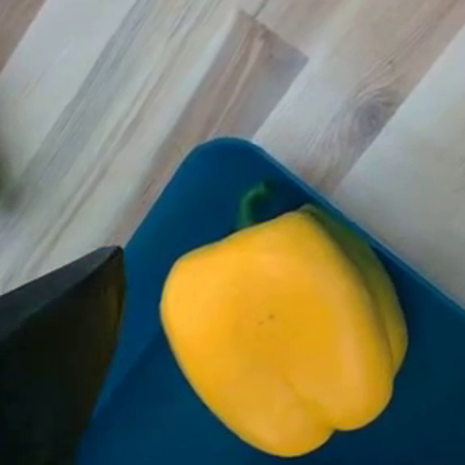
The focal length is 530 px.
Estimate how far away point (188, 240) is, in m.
0.201
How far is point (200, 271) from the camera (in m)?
0.167
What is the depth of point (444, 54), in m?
0.216
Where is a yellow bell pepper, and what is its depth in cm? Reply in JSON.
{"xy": [285, 326], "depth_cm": 16.0}
